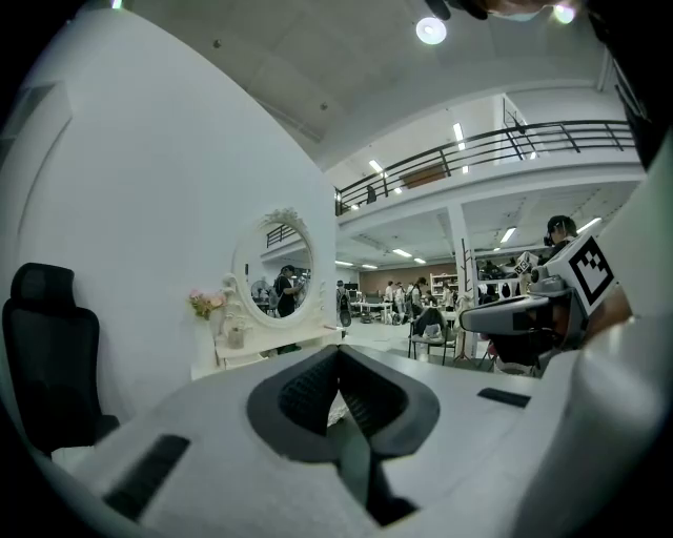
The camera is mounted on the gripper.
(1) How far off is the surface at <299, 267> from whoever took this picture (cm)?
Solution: 103.9 centimetres
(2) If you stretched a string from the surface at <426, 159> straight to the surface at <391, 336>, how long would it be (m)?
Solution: 4.348 metres
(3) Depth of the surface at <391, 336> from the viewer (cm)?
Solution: 381.6 centimetres
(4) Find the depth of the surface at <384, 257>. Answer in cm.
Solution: 479.0 centimetres
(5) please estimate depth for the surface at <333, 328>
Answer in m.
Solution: 1.037 metres
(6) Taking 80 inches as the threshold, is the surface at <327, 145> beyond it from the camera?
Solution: yes
